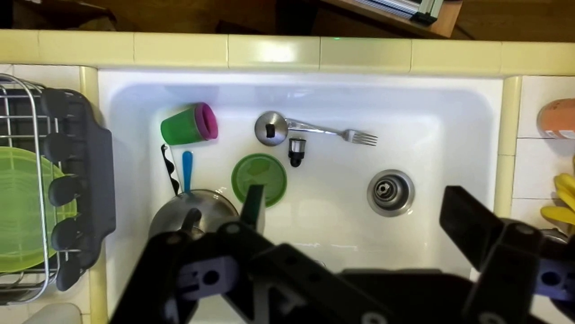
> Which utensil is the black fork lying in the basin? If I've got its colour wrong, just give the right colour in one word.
Silver
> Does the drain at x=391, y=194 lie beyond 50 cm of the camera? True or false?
true
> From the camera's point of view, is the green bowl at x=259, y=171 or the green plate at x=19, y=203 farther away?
The green bowl lies farther out.
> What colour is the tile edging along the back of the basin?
Pale yellow
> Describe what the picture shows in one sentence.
A robot gripper is held over a white kitchen sink containing cups, utensils, a small green disc and a metal pot-like item, with a dish rack on the left.
